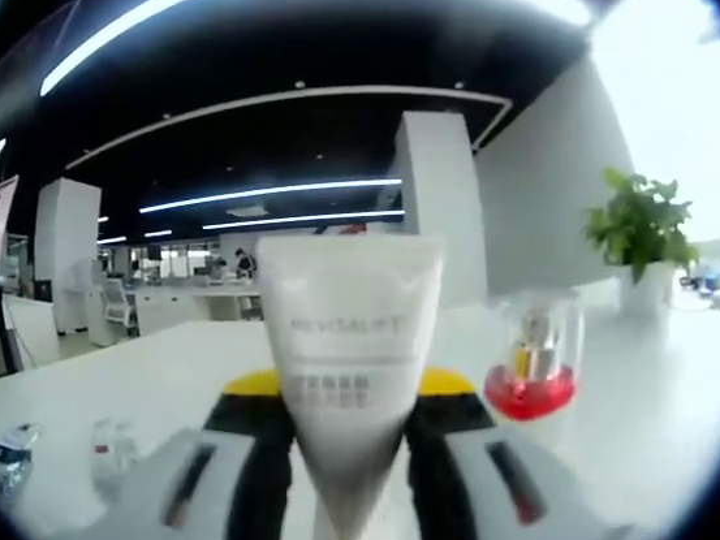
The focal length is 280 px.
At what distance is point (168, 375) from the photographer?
0.384 metres

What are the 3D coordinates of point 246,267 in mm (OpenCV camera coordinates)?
(-1973, -28, 4502)

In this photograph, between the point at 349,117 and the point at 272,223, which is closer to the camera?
the point at 349,117

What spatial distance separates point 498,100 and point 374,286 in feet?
10.609

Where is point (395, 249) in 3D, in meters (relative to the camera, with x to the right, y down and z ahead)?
(0.010, -0.006, 0.079)

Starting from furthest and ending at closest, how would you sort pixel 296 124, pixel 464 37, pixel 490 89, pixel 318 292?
pixel 296 124 > pixel 490 89 > pixel 464 37 > pixel 318 292

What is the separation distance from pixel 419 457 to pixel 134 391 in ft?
1.503

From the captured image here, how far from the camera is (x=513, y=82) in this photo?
2029mm

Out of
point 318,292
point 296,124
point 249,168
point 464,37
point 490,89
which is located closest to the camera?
point 318,292

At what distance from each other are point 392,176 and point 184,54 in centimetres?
356.3

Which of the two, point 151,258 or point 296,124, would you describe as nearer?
point 296,124

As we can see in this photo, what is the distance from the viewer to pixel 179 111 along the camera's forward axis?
2.100 metres

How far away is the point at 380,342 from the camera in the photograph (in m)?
0.077

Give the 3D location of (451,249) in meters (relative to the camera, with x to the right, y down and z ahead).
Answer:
(0.882, -0.193, 2.545)

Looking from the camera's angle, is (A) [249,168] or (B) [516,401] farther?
(A) [249,168]

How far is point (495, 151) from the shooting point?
9.542 ft

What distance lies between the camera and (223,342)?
638 millimetres

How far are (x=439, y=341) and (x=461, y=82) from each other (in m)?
2.664

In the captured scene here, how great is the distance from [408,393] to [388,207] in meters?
5.057

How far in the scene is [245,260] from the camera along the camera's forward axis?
4512 millimetres

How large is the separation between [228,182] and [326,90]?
2605 mm

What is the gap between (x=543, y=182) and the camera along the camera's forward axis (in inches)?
83.37

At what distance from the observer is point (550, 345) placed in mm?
85
